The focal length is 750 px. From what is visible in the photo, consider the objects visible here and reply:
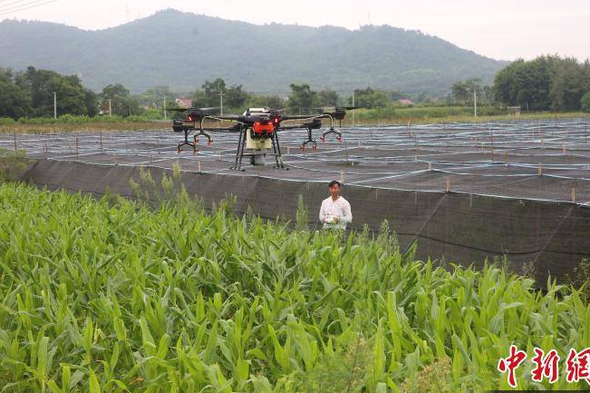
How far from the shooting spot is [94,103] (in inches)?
3121

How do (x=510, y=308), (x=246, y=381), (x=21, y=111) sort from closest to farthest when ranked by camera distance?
(x=246, y=381), (x=510, y=308), (x=21, y=111)

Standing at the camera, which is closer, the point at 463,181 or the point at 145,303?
the point at 145,303

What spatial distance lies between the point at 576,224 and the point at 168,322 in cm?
572

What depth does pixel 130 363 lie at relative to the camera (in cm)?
485

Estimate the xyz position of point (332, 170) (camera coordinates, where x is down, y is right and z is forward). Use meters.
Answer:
(-0.68, 0.96, 19.50)

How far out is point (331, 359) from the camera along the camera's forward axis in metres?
3.27

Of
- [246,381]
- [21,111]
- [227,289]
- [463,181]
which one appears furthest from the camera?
[21,111]

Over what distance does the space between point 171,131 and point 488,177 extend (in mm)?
43196

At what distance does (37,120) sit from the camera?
211 ft

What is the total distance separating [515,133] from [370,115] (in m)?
35.6

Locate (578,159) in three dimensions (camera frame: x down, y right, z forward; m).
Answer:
(-0.94, 7.20, 19.13)

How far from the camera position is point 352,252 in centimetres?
656

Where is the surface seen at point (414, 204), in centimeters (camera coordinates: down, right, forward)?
(12, 177, 1114)

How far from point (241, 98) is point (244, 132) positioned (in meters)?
58.8

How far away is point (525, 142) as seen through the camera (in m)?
28.0

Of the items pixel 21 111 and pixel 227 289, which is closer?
pixel 227 289

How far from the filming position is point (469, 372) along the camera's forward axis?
4.00 meters

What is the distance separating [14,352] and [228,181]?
10.5 metres

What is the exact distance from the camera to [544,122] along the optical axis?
51.2 meters

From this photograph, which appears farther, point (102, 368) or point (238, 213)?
point (238, 213)

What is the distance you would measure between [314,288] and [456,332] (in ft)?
3.97

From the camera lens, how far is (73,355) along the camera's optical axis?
16.0 feet
